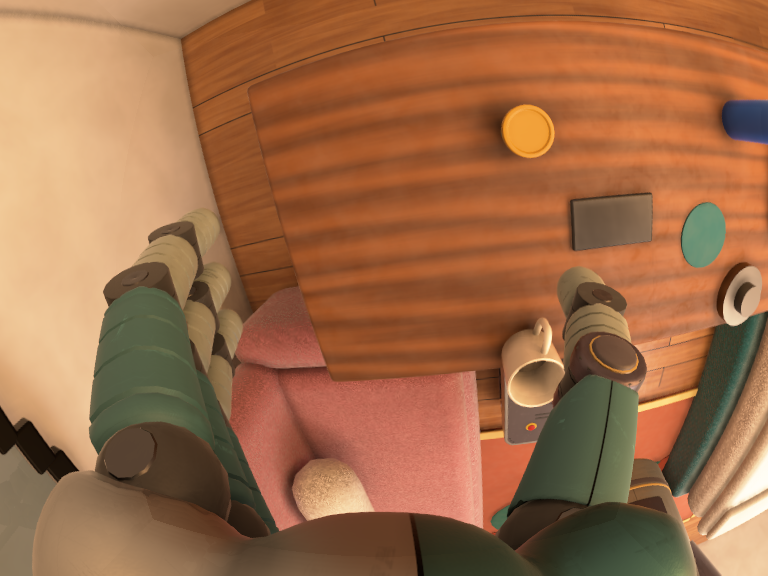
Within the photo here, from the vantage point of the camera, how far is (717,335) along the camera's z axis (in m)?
1.180

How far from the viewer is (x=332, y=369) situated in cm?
58.8

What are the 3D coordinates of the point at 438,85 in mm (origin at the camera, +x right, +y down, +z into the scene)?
(70, -258, 380)

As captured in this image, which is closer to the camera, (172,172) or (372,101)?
(372,101)

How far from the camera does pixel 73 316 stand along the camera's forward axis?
2.244 ft

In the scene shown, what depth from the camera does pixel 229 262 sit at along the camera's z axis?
4.850 feet

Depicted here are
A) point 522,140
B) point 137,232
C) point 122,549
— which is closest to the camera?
point 122,549

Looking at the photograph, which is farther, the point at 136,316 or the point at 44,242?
the point at 44,242

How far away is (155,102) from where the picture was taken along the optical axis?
101.2cm

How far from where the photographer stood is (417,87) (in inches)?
15.18

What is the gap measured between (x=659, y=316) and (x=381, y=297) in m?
0.477

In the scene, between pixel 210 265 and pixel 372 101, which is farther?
pixel 372 101

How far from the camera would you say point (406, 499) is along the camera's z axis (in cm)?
128.8

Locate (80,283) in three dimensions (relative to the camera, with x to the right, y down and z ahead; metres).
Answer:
(-0.883, -0.013, 0.720)

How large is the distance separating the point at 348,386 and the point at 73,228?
1002mm

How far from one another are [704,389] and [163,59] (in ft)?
10.466

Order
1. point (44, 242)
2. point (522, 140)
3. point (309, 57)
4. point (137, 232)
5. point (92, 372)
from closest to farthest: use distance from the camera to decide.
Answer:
point (522, 140)
point (44, 242)
point (92, 372)
point (137, 232)
point (309, 57)

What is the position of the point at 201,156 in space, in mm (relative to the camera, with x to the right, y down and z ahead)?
(-822, -592, 1313)

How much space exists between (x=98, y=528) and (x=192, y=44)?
1.780m

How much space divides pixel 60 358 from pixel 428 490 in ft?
4.556

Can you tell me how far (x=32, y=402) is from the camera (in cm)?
50.1

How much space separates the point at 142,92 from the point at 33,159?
0.565 m

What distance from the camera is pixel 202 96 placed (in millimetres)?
1211
